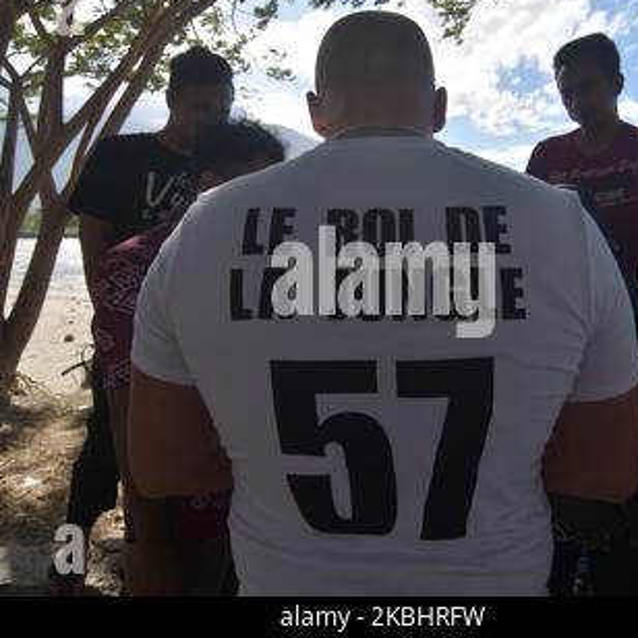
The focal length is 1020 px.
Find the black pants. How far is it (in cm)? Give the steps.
Pixel: (94, 467)
Endpoints: (88, 533), (98, 369)
Apparent size = √((98 - 88)² + (533 - 369)²) = 164 px
Physical size ≈ 44.6 cm
Distance = focal length × physical size / apparent size = 1020 × 44.6 / 164 = 277.4 cm
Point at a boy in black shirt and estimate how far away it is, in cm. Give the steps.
Pixel: (127, 212)
Endpoints: (56, 589), (181, 54)
Apparent size = √((181 - 56)² + (589 - 54)²) = 549 px
Physical size ≈ 152.9 cm
Distance = focal length × physical size / apparent size = 1020 × 152.9 / 549 = 284.1 cm
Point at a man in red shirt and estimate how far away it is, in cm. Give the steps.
Pixel: (177, 520)
Endpoints: (156, 591), (206, 127)
Apparent size = √((206 - 156)² + (591 - 127)²) = 467 px
Physical size ≈ 101.9 cm
Distance = focal length × physical size / apparent size = 1020 × 101.9 / 467 = 222.6 cm
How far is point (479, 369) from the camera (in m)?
1.682
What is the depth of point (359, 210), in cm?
167.2
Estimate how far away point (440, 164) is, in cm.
169.5
